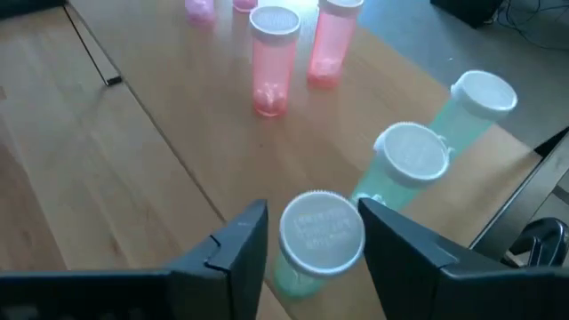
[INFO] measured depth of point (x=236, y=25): 0.24m
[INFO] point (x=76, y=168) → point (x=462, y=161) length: 0.37m
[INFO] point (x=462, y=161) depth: 0.19m
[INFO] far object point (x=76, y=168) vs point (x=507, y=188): point (x=76, y=168)
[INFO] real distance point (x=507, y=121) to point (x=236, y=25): 1.93m
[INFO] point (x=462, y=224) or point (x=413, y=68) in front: point (x=462, y=224)
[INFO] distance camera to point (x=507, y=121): 1.66m
